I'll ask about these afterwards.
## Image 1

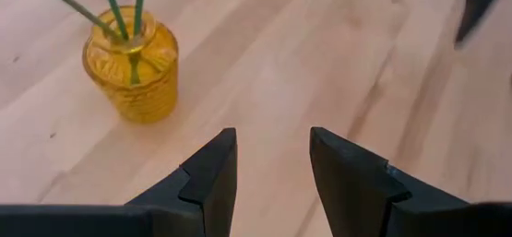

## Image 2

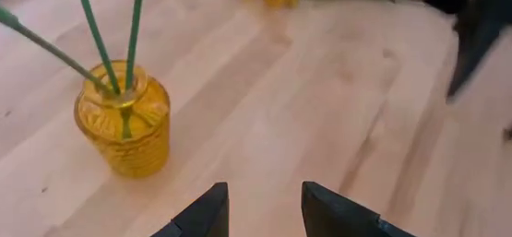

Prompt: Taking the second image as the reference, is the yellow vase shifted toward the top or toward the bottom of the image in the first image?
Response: toward the top

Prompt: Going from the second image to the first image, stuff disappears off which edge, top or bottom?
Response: top

